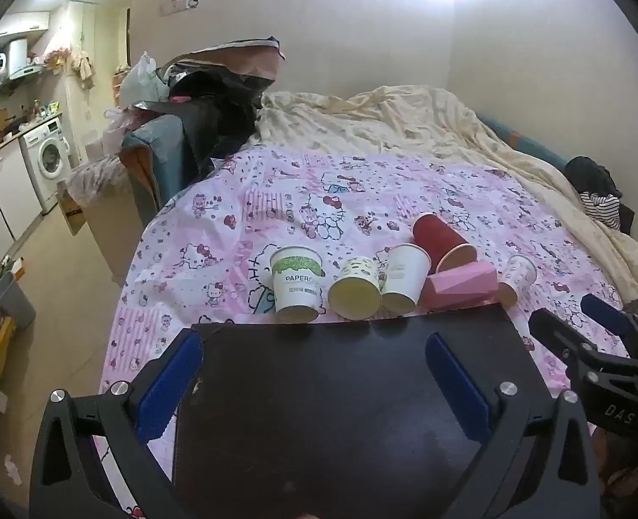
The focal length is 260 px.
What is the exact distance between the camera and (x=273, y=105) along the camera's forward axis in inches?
49.21

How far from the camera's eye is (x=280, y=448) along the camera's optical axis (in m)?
0.208

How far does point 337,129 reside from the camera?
1.070m

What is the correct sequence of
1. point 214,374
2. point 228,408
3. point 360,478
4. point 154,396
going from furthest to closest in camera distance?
point 214,374 → point 228,408 → point 360,478 → point 154,396

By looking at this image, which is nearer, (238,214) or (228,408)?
(228,408)

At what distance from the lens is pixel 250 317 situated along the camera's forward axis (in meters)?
0.333

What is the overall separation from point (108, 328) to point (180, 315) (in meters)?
0.856

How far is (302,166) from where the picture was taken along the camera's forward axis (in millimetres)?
738

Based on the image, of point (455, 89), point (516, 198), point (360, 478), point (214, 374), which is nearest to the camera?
point (360, 478)

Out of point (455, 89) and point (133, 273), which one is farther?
point (455, 89)

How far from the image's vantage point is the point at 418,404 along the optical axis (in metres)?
0.255

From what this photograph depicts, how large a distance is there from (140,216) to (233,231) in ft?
0.696

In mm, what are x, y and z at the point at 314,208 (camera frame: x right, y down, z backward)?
(-8, -107, -543)

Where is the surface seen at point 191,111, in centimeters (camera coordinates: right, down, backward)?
(-32.8, -38.0, -54.1)

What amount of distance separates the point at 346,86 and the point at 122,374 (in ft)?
5.678

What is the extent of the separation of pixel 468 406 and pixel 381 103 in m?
1.514

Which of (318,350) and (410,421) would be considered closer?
(410,421)

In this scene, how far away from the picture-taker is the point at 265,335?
31.2 cm

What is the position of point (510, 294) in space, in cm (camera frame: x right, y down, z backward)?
(32.8, 6.1, -35.9)

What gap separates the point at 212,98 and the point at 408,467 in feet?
3.883

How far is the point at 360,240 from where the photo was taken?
0.497 m

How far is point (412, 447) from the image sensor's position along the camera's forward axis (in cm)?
21.4

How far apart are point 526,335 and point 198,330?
1.666 ft
